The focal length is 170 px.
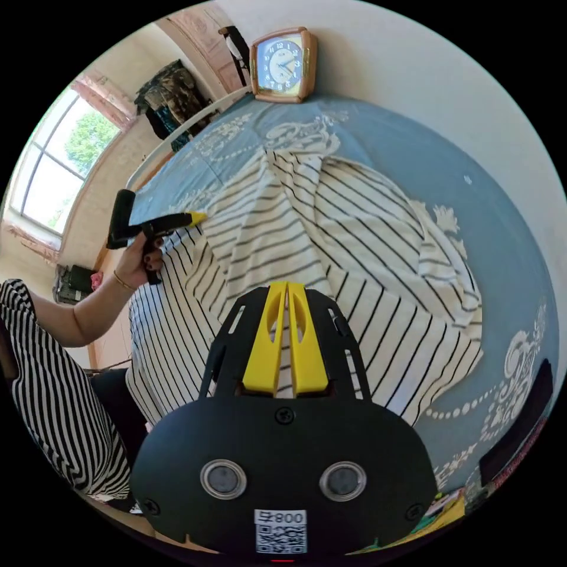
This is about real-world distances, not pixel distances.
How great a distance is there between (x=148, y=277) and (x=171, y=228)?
0.455 ft

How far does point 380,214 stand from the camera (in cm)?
24.8

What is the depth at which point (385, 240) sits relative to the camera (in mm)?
238

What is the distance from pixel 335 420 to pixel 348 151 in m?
0.463

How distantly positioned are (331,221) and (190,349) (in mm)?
368

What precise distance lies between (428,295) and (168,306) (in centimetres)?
51.1

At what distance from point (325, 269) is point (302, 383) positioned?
0.672 ft

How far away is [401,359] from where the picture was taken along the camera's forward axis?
18.5 cm

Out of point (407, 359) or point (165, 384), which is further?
point (165, 384)

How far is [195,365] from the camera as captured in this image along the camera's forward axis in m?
0.281

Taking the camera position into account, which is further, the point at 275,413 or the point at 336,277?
the point at 336,277

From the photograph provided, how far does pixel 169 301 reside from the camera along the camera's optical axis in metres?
0.339

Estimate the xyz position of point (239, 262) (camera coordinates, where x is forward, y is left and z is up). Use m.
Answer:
(0.283, 0.081, 0.044)

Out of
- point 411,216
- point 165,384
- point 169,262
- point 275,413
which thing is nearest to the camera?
point 275,413

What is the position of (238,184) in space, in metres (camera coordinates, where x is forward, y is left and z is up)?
(0.355, 0.116, 0.255)

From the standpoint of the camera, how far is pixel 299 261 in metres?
0.254

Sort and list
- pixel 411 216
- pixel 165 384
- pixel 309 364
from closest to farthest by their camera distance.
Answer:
1. pixel 309 364
2. pixel 411 216
3. pixel 165 384

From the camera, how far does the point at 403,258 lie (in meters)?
0.224

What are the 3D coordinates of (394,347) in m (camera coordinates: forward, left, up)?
(0.192, -0.152, -0.083)

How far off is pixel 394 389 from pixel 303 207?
33.0 cm

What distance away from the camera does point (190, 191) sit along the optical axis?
0.436 metres

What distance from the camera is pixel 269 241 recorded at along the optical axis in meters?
0.280

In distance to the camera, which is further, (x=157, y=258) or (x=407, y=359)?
(x=157, y=258)
